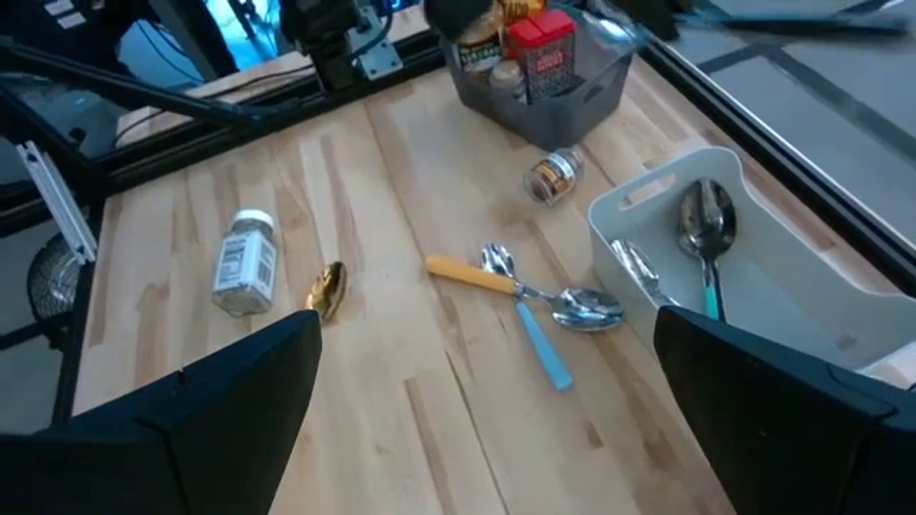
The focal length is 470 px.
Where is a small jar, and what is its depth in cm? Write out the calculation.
Pixel: (551, 175)
Edges: (531, 193), (582, 156)
Apparent size = sqrt((582 - 531)^2 + (193 - 156)^2) = 63 px
Physical size ≈ 6.3 cm
Depth = focal length * physical size / apparent size = 470 * 6.3 / 63 = 47.0 cm
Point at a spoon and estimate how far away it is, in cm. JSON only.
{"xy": [704, 216], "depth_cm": 39.0}
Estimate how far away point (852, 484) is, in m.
0.061
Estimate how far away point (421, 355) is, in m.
0.417
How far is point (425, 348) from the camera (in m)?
0.420
